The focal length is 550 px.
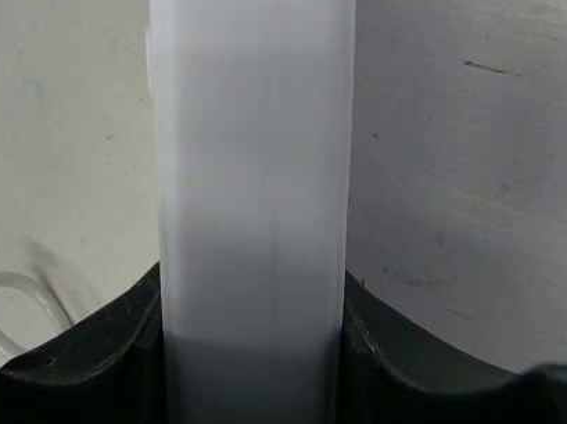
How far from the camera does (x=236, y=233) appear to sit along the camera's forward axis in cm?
8.1

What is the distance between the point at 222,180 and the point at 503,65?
82 mm

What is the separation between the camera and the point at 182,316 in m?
0.085

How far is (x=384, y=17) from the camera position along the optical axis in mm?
138

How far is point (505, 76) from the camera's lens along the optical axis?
0.128 m

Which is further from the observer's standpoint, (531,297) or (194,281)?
(531,297)

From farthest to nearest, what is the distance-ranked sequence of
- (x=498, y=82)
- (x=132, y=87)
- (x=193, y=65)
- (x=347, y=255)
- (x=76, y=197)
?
(x=76, y=197), (x=132, y=87), (x=347, y=255), (x=498, y=82), (x=193, y=65)

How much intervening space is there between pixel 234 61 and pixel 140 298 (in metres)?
0.052

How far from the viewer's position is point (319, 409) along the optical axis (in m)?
0.089

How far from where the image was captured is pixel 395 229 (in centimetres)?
15.0

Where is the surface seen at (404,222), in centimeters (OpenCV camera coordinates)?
(3.2, 0.3, 14.8)

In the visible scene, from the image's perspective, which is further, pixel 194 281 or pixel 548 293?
pixel 548 293

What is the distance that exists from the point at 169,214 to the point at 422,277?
0.291 ft

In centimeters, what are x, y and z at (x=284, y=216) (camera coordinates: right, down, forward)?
(0.0, 0.1, 8.1)

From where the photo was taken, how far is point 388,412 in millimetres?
63

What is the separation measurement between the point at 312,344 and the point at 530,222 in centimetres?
7.3

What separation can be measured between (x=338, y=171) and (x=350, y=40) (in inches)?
0.74

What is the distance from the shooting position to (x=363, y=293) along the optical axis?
4.30 inches

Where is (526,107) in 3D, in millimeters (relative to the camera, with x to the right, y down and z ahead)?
(56, -24, 127)

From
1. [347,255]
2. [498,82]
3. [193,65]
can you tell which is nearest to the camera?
[193,65]

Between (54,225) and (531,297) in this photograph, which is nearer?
(531,297)

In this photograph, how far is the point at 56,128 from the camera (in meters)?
0.209
